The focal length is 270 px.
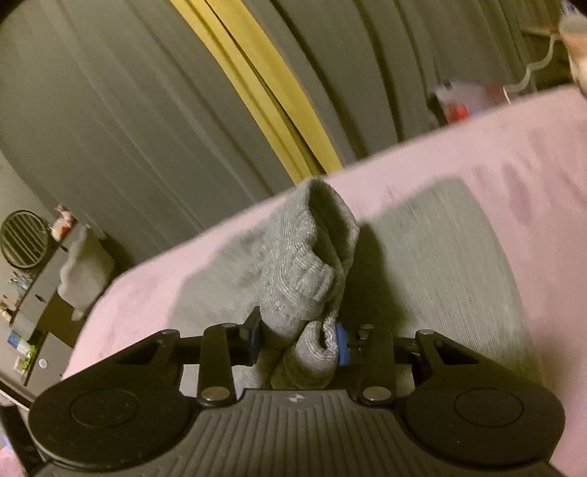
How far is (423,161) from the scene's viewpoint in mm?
364

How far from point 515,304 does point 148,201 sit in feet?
5.118

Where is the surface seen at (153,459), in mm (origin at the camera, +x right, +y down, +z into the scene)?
(-27, 38, 34)

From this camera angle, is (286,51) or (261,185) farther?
(261,185)

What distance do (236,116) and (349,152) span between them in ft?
1.638

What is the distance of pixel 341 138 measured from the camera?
41.36 inches

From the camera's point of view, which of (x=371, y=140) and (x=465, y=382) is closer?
(x=465, y=382)

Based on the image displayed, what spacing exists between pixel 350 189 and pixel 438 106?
0.876 m

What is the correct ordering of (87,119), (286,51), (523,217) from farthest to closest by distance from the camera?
(87,119), (286,51), (523,217)

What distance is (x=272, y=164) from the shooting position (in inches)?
46.19

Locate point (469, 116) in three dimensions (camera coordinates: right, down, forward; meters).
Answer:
(0.611, -0.476, 0.752)

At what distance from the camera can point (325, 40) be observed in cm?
81.2

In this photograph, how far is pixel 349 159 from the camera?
1.122m

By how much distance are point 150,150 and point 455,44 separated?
147.0cm

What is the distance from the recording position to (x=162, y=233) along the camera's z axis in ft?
4.835

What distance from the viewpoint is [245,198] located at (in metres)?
1.298

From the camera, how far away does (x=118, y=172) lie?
1204 mm

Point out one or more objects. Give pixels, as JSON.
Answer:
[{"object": "round fan", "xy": [24, 239]}, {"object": "pink fuzzy blanket", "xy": [532, 154]}, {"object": "pants", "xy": [312, 264]}]
